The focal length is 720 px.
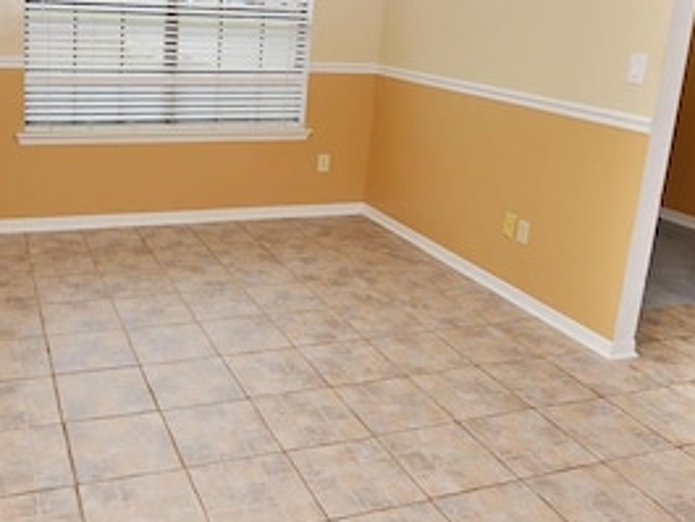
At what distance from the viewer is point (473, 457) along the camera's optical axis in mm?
2650

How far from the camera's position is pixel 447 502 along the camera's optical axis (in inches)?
95.2

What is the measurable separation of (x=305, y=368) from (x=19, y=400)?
3.68ft

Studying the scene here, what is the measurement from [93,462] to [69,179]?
2.27 m

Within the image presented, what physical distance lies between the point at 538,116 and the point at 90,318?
2336 mm

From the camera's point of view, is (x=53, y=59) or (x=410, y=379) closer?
(x=410, y=379)

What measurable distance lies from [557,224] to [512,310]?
488 millimetres

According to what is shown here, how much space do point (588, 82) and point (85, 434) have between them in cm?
258

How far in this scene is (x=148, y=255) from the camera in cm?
395

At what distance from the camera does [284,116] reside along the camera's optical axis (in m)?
4.65

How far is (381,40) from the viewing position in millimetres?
4739

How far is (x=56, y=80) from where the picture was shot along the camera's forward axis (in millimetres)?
3862

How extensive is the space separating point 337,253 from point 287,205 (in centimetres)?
66

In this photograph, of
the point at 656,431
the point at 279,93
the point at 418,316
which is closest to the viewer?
the point at 656,431

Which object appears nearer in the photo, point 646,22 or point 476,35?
point 646,22

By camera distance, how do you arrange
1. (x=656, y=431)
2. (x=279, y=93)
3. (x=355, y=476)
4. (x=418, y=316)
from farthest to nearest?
(x=279, y=93) → (x=418, y=316) → (x=656, y=431) → (x=355, y=476)

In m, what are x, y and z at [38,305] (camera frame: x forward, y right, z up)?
(3.23, -1.45, -0.21)

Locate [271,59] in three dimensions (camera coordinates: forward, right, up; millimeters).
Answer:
(4459, -491, 1295)

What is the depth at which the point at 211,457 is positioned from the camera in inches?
95.0

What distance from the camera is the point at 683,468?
2788 mm

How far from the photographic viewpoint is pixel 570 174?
3.56 metres

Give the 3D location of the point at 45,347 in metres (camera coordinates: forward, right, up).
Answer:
(2.90, -1.26, -0.36)
